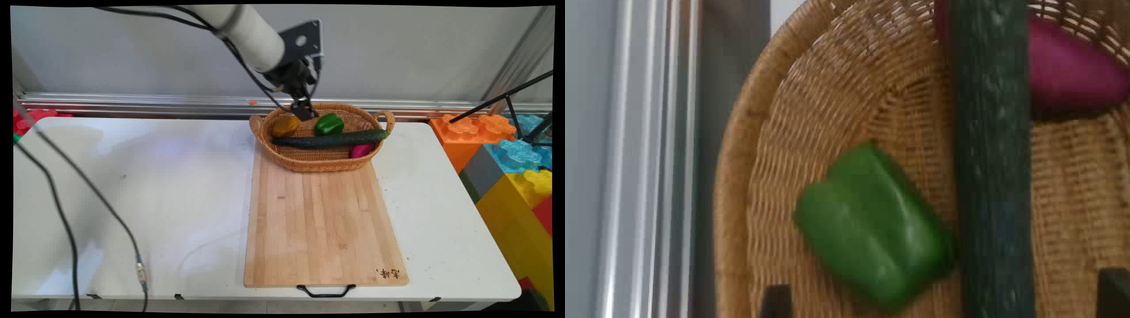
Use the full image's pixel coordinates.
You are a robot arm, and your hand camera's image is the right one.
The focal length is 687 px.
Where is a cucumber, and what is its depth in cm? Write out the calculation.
Position in the image: (991, 138)
Edge pixels: (955, 159), (1030, 156)
Apparent size = sqrt((1030 - 955)^2 + (159 - 156)^2) = 75 px
Physical size: about 3.5 cm
Depth = focal length * physical size / apparent size = 687 * 3.5 / 75 = 32.1 cm
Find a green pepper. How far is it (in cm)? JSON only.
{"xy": [874, 224], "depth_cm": 35.5}
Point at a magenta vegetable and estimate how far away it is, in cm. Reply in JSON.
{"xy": [1083, 70], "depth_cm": 35.3}
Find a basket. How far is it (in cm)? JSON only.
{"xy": [791, 138], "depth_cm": 42.6}
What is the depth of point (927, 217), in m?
0.359
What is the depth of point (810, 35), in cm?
40.2
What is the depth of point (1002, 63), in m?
0.318
